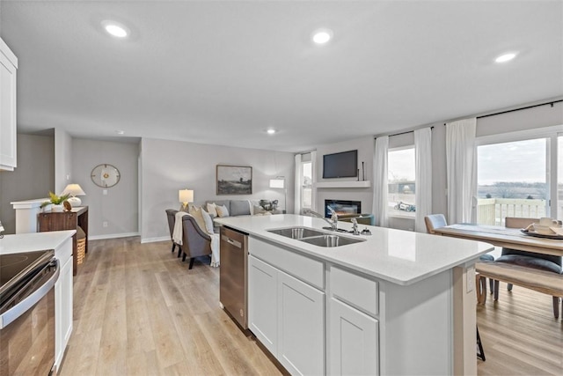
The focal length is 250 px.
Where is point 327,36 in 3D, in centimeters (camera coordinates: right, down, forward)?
(35, -113, 189)

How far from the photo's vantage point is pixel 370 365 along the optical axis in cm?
107

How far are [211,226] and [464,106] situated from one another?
13.7 feet

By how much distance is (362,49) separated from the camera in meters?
2.09

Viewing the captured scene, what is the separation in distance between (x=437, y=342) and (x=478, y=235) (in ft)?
5.66

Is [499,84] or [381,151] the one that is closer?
[499,84]

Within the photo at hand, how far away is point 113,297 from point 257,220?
1.90 m

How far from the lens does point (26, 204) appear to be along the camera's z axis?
3.36 meters

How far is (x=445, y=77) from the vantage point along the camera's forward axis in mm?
2605

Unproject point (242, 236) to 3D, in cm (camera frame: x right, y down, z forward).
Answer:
(-33, 41, 213)

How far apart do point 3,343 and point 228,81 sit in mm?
2509

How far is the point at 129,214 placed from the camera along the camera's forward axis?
6.37 metres

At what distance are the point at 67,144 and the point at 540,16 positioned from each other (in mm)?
7122

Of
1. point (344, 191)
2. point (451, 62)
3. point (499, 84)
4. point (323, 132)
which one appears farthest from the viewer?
point (344, 191)

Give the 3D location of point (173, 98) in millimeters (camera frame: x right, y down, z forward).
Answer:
(-1365, -1137, 3197)

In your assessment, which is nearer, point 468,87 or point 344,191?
point 468,87

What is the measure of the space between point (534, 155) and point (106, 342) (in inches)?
212

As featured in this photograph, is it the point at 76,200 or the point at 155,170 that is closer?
the point at 76,200

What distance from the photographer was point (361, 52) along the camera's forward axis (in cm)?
213

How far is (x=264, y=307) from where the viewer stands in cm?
185

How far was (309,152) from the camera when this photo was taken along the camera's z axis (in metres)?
7.81

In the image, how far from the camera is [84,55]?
215 cm

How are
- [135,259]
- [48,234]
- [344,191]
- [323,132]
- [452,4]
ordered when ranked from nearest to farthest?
[452,4]
[48,234]
[135,259]
[323,132]
[344,191]
